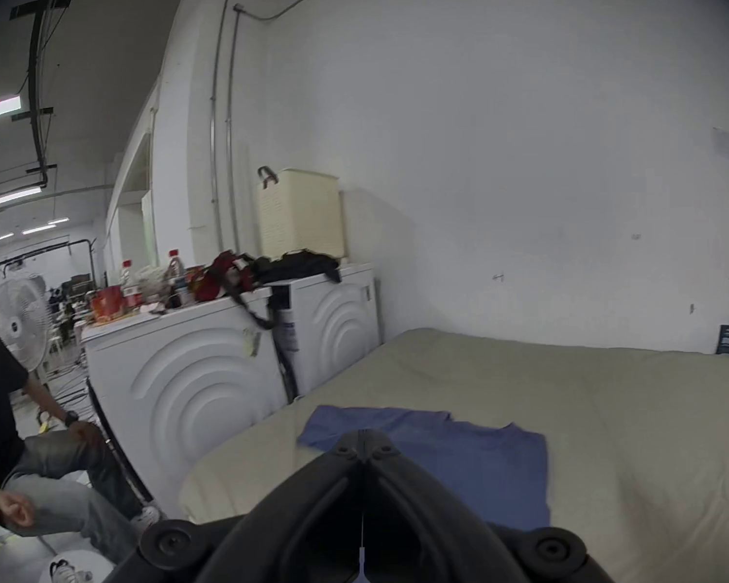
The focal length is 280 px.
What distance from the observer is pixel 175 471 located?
1.662 feet

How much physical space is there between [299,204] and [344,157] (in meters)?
0.490

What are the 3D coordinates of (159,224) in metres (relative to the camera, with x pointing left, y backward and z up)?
(1.542, -1.679, 0.545)

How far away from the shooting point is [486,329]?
121.2 centimetres

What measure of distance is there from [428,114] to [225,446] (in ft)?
5.077

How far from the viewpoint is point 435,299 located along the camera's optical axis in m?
1.343

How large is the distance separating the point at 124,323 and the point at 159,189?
1717 mm

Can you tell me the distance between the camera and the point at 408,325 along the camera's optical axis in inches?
57.12

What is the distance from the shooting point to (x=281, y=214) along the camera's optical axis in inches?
47.85

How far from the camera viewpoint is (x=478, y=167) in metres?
1.104

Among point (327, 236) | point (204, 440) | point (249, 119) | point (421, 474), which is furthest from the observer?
point (249, 119)

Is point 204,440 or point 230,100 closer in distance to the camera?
point 204,440

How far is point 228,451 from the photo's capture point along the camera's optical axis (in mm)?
530

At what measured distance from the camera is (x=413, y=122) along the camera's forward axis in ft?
4.027

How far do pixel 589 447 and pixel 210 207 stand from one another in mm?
1980

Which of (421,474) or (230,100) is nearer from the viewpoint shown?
(421,474)

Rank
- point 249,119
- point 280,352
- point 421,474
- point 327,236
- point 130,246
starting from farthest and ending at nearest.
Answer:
point 130,246
point 249,119
point 327,236
point 280,352
point 421,474

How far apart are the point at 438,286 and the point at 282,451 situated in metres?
1.036

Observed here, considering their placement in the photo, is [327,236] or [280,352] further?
[327,236]

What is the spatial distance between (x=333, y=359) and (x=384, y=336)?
0.521m

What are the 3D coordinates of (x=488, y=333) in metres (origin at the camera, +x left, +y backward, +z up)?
(-0.586, -1.209, -0.191)

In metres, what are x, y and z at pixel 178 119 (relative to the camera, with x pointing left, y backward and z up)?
(1.229, -1.340, 1.180)

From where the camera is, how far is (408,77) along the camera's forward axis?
117.6cm
